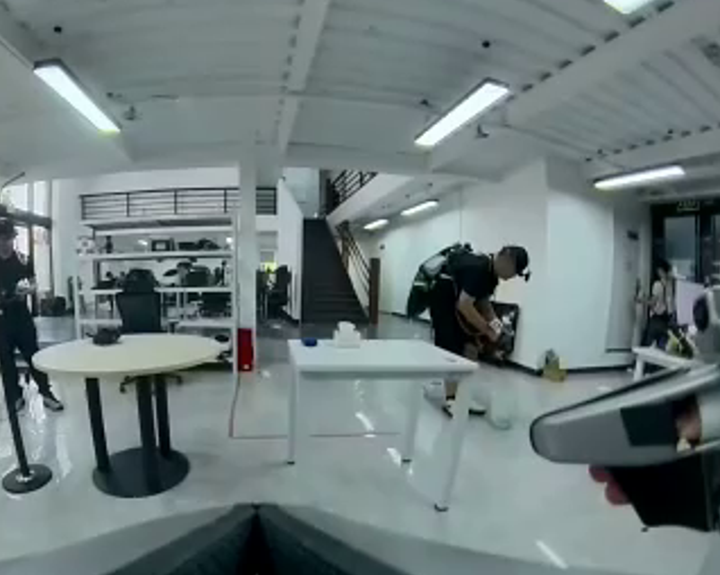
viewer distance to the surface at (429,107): 2.984 m
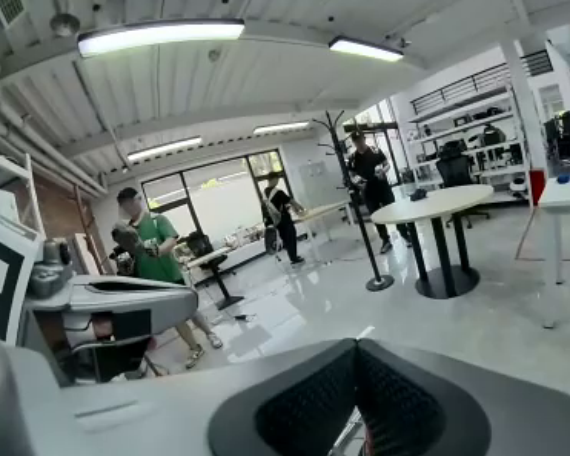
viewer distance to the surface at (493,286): 1.107 m
